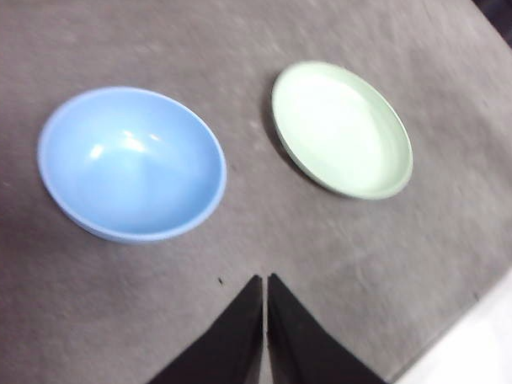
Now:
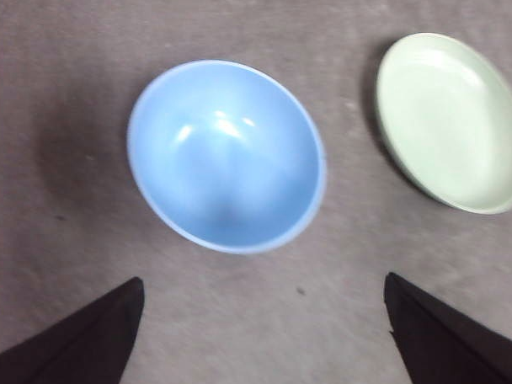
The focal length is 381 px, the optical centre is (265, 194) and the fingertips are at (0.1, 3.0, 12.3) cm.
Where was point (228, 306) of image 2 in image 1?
[150, 301]
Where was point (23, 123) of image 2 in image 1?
out of view
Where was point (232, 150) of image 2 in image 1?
[141, 163]
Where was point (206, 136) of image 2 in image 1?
[117, 154]
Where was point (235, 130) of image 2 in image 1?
[143, 146]
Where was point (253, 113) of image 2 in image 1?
[158, 130]
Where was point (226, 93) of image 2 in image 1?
[132, 115]
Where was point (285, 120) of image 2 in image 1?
[188, 134]
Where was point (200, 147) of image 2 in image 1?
[111, 164]
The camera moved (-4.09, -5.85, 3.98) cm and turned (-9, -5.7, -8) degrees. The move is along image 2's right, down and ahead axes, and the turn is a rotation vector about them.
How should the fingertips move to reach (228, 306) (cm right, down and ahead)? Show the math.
Match in image 1: (150, 301)
Lens distortion: small
With the camera's turn undone = (150, 301) rotated by (9, 5.7, 8) degrees = (184, 224)
Disparity in y = 224 − 306 = -82 px
Pixels from centre = 224 − 194 = 30 px
Depth = (focal length × move down − pixels from centre × move ahead) / disparity = (381 × (-5.85) − 30 × 3.98) / (-82) = (-2228.85 − 119.4) / (-82) = -2348.25 / (-82) = 28.6 cm
Right of the camera = (x − centre x) × depth / focal length = (228 − 265) × 28.6 / 381 = -2.8 cm
Down from the camera = (y − centre y) × depth / focal length = (306 − 194) × 28.6 / 381 = 8.4 cm
From the fingertips = (right, down, depth) − fingertips = (-2.8, 8.4, 28.6) − (0.1, 3.0, 12.3) = (-2.9, 5.4, 16.3) cm
Would the fingertips close on that exact spot? no
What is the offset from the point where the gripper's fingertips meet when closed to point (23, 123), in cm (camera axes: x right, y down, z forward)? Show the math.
Match in image 1: out of view, so can't triangulate
Depth ≈ 26.7 cm
Right of the camera ≈ -16.8 cm
Down from the camera ≈ -4.9 cm
From the fingertips = (right, down, depth) − fingertips = (-16.8, -4.9, 26.7) − (0.1, 3.0, 12.3) = (-16.9, -7.9, 14.4) cm
Would the fingertips close on that exact spot? no
